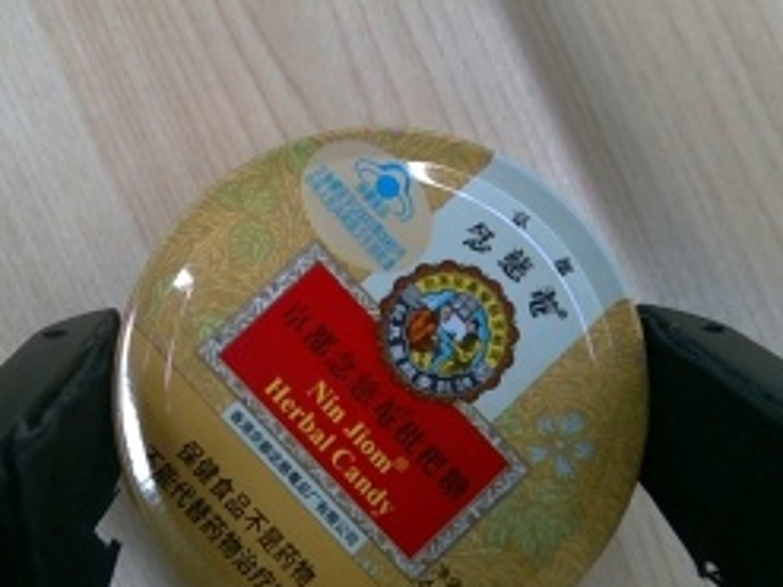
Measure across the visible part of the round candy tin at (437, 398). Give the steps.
Physical size ≈ 6.3 cm
Edge pixels: (118, 398), (645, 398)
Apparent size = 645 - 118 = 527 px
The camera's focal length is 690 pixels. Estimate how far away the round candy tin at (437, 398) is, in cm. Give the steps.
Distance = focal length * physical size / apparent size = 690 * 6.3 / 527 = 8.2 cm
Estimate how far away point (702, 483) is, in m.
0.078
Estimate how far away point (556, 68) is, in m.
0.113
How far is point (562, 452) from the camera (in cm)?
8.2
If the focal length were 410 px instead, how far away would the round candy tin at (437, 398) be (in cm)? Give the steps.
Distance = focal length * physical size / apparent size = 410 * 6.3 / 527 = 4.9 cm
